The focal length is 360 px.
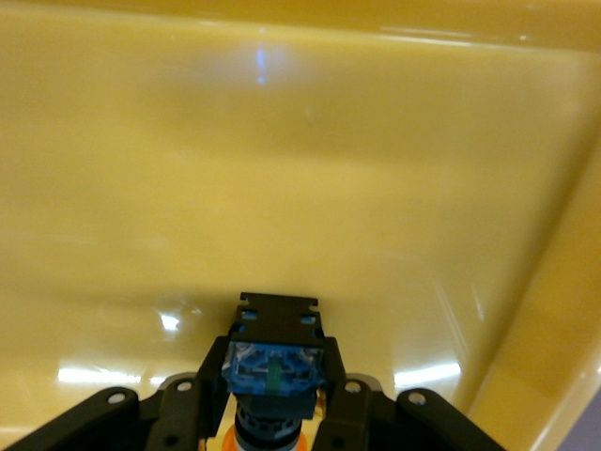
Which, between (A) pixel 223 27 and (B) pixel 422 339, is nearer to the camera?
(A) pixel 223 27

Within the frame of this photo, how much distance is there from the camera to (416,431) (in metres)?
0.099

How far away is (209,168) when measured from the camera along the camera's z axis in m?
0.123

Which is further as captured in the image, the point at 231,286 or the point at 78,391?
the point at 78,391

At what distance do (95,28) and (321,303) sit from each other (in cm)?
12.2

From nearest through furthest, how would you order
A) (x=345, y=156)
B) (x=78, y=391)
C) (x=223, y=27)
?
(x=223, y=27), (x=345, y=156), (x=78, y=391)

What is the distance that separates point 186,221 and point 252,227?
0.024 meters

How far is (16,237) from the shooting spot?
0.130 meters

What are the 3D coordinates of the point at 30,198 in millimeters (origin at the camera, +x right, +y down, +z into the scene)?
(-94, -10, 124)

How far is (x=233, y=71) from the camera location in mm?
109

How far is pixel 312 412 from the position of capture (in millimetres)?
132

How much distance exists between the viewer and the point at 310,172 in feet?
0.412

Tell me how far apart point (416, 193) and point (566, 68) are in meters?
0.059

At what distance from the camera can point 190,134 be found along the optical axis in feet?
0.384

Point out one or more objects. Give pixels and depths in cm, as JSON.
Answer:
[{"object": "black-bodied switch", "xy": [274, 352], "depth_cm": 12.5}]

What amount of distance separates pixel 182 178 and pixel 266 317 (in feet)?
0.193

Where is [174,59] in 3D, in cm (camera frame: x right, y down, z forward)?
(-3.8, -4.9, 10.6)

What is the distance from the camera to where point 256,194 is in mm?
128
